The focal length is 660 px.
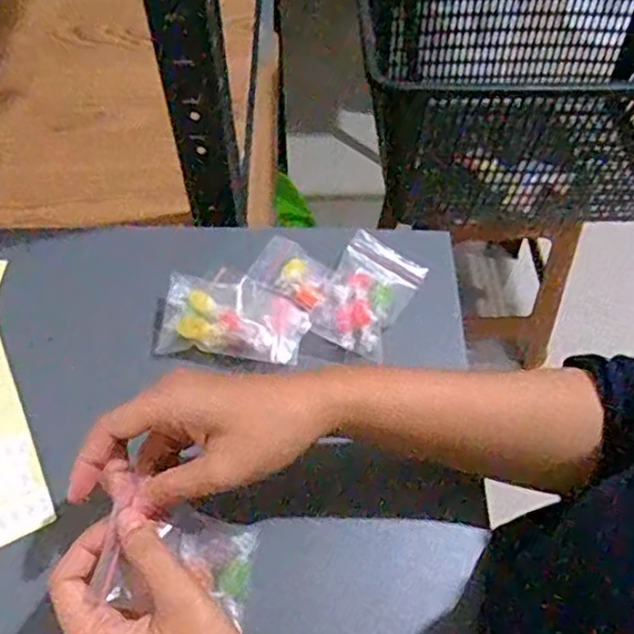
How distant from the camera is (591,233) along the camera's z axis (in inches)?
44.37

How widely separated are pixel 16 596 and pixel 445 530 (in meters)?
0.244

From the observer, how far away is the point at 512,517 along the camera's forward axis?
36.3cm

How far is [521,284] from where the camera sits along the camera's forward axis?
59.03 inches

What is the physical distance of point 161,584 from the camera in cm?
29.6

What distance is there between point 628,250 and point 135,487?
1.043 m

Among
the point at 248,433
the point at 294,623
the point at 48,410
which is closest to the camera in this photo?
the point at 248,433

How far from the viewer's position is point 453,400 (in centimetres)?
34.2

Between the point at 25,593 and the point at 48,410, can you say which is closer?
the point at 25,593

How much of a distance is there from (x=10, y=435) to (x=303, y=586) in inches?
8.05

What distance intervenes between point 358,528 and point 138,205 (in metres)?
0.348

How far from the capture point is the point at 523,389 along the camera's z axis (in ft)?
1.139

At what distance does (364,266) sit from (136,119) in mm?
312

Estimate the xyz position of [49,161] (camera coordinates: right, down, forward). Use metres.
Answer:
(-0.254, -0.148, 0.624)

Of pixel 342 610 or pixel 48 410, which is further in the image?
pixel 48 410

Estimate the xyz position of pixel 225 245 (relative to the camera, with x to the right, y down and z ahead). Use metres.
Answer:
(-0.070, -0.055, 0.501)

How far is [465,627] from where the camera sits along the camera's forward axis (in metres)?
0.347

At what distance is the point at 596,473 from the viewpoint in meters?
0.339

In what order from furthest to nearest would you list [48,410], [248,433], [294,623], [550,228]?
[550,228] → [48,410] → [294,623] → [248,433]

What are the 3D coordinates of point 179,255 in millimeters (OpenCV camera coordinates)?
(-105, -47, 501)

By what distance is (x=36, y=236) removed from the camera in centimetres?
51.7

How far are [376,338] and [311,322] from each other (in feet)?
0.150
